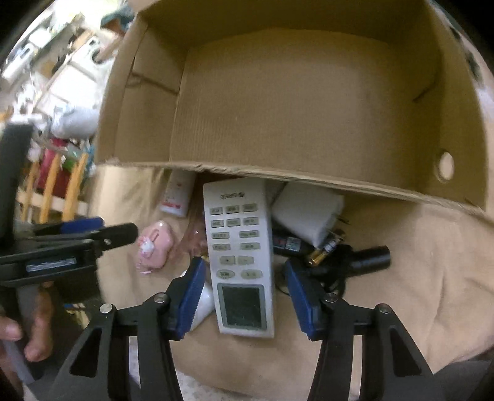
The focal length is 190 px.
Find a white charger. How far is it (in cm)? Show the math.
Pixel: (306, 213)
Opposite edges: (280, 191), (334, 225)
Apparent size = √((334 − 280)² + (225 − 191)²) = 64 px
Physical size ≈ 4.6 cm
Distance from the camera = focal length × physical size ÷ apparent size = 190 × 4.6 ÷ 64 = 13.7 cm
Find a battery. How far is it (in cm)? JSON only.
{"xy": [318, 256], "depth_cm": 12.4}
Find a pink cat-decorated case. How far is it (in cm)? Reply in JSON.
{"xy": [156, 244], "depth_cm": 17.9}
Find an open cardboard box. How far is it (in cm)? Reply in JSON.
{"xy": [293, 108], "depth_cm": 15.4}
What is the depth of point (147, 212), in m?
0.203
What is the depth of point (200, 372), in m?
0.148
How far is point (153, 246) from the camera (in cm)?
17.8
